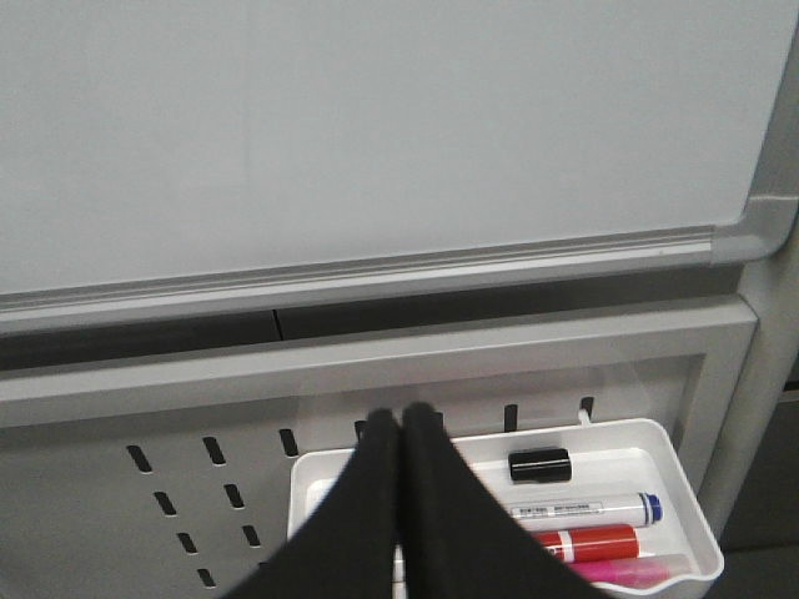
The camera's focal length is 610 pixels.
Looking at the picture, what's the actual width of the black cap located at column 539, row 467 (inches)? 0.7 inches.
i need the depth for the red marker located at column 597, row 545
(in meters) 0.291 meters.
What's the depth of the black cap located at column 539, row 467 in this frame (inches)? 13.0 inches.
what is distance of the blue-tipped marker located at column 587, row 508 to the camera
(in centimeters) 30.8 centimeters.
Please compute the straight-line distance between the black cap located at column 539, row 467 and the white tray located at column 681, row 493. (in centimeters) 6.9 centimeters.
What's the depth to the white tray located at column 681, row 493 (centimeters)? 30.2 centimeters.
